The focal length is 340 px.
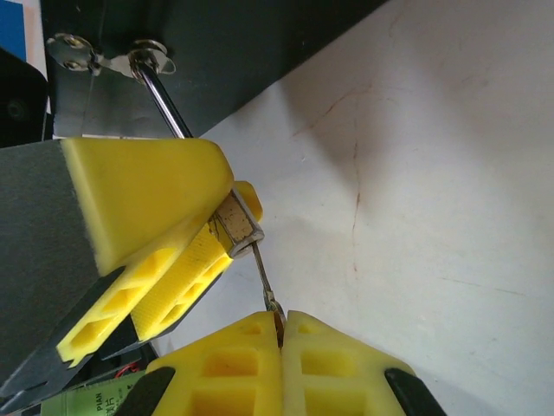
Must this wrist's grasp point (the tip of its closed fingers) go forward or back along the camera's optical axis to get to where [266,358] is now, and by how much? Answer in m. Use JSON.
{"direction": "back", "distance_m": 0.026}

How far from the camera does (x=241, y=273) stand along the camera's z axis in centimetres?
18.7

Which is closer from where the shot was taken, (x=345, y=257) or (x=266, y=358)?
(x=266, y=358)

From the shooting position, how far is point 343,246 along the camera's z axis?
0.117 meters

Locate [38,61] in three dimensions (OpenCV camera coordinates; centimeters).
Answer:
(-44.3, -27.3, 63.1)

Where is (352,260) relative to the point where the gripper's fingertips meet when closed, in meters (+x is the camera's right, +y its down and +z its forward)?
(0.025, -0.016, 0.020)

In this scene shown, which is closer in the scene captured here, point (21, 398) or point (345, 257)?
point (21, 398)

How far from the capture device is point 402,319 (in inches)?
3.85

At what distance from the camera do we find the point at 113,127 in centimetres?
18.0

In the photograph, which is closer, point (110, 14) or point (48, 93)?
point (110, 14)

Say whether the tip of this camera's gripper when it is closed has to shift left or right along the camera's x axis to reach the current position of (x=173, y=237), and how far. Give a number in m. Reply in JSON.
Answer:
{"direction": "left", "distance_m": 0.026}

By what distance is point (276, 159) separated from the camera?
151mm

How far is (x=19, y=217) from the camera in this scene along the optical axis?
7.2 centimetres

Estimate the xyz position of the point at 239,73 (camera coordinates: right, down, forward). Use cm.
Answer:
(-1.4, -5.4, 13.8)

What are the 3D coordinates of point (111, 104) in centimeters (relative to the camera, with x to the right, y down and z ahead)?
(-7.3, -4.6, 15.1)

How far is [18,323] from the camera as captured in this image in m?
0.069

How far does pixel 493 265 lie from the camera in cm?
7.6

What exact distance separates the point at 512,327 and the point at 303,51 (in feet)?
0.348

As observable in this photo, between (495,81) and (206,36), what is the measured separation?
8.4 centimetres

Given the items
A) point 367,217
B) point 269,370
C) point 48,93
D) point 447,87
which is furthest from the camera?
point 48,93

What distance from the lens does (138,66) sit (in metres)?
0.112

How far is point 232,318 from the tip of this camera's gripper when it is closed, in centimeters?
11.4

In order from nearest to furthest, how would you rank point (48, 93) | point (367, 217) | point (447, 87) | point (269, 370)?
1. point (269, 370)
2. point (447, 87)
3. point (367, 217)
4. point (48, 93)

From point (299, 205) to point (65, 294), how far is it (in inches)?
3.50

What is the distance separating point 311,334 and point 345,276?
43mm

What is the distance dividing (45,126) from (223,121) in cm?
8.8

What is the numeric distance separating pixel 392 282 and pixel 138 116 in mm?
140
